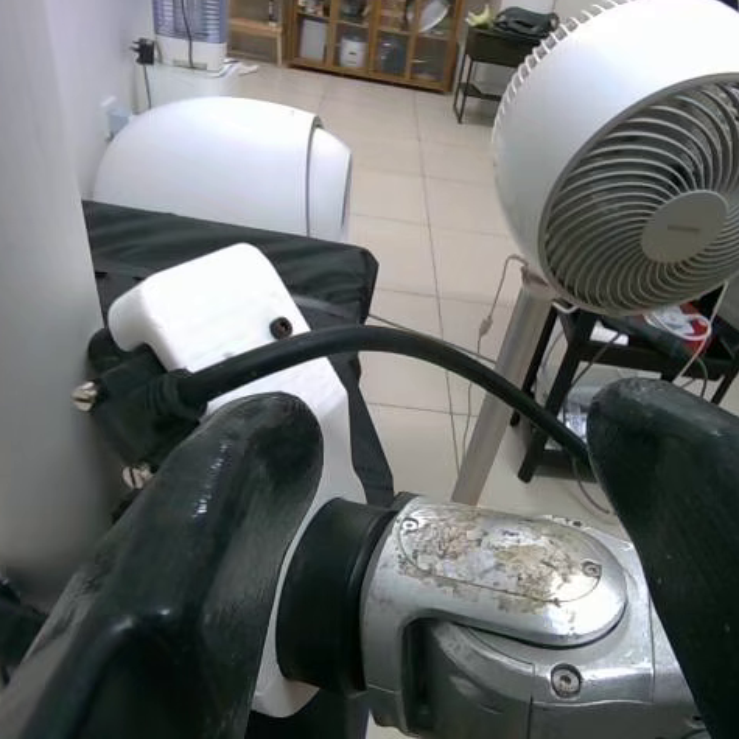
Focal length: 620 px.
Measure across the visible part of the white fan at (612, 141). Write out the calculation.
Real size ≈ 26.6 cm
Opposite edges: (560, 28), (685, 301)
Apparent size = √((685 - 560)² + (301 - 28)²) = 300 px
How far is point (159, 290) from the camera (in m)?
0.126
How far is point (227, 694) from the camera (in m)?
0.066
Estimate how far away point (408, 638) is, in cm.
14.1
